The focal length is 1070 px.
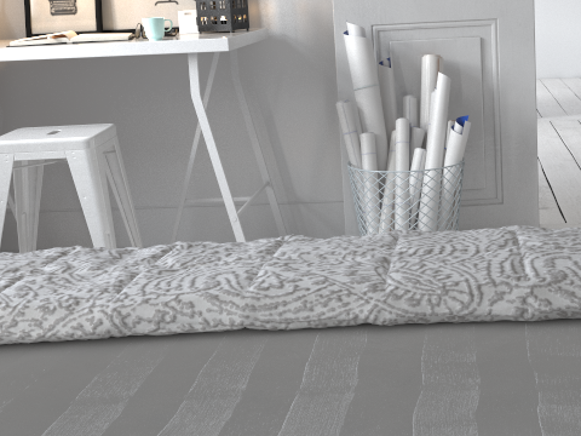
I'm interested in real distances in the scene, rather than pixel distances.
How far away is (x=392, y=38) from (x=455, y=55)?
0.71ft

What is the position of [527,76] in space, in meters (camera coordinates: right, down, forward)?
(0.79, -0.47, 3.53)

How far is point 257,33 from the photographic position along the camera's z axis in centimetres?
346

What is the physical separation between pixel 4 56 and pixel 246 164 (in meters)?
0.98

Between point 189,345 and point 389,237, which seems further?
point 389,237

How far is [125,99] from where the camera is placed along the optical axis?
3.82 metres

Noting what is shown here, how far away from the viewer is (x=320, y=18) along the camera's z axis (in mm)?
3657

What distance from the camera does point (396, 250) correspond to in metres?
1.23

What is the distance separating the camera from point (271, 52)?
3.71m

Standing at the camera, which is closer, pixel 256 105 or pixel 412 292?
pixel 412 292

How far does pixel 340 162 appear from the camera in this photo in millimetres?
3755

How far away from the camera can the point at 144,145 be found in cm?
385

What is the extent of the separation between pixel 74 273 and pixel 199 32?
2.22 metres

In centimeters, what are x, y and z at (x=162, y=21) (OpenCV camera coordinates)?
(-37, -57, 313)

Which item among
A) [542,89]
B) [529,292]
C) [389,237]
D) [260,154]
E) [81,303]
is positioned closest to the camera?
[529,292]

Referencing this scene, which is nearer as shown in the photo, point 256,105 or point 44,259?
point 44,259

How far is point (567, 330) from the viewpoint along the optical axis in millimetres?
1063

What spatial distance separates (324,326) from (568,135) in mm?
5135

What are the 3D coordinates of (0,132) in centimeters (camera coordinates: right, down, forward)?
(-103, -31, 392)

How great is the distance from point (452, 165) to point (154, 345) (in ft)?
7.27

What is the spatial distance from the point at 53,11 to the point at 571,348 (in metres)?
2.98

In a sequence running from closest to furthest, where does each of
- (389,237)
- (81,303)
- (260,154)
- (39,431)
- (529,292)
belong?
(39,431) < (529,292) < (81,303) < (389,237) < (260,154)

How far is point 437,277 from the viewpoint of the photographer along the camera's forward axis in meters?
1.12
